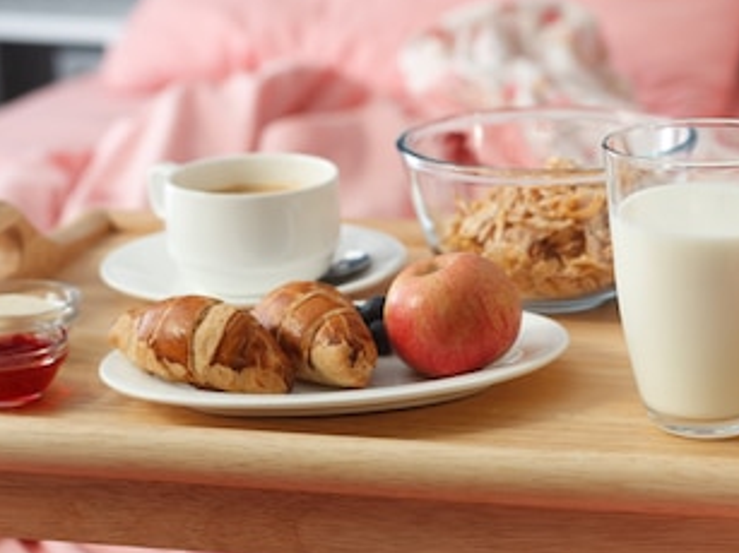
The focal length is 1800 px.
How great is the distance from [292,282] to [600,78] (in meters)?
1.02

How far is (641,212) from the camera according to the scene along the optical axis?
104cm

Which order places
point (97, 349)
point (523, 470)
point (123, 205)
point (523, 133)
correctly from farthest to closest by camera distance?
point (123, 205) > point (523, 133) > point (97, 349) > point (523, 470)

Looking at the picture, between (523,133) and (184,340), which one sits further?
(523,133)

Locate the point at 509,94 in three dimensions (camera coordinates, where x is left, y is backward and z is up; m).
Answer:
(-0.16, -2.11, 0.21)

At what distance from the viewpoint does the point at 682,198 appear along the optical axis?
103 cm

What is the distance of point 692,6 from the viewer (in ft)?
7.65

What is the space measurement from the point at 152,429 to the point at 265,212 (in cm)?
26

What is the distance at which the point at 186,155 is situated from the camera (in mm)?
2044

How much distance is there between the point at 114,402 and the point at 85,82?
1711 mm

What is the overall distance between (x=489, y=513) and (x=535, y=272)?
27cm

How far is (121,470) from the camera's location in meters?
1.07

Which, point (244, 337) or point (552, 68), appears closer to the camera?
point (244, 337)

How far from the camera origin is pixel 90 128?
7.97 feet

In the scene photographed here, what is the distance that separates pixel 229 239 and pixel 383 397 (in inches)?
10.2

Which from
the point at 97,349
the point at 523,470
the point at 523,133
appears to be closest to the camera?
the point at 523,470

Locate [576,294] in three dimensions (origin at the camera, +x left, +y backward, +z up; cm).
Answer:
(-15, -128, -1)

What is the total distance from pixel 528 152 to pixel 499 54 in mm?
640

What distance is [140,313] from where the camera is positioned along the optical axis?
1.16 metres

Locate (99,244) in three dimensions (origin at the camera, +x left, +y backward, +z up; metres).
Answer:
(0.23, -1.56, 0.03)

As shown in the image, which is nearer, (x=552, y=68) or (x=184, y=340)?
(x=184, y=340)

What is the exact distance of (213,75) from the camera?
2.45m

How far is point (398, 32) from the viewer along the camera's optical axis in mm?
2330
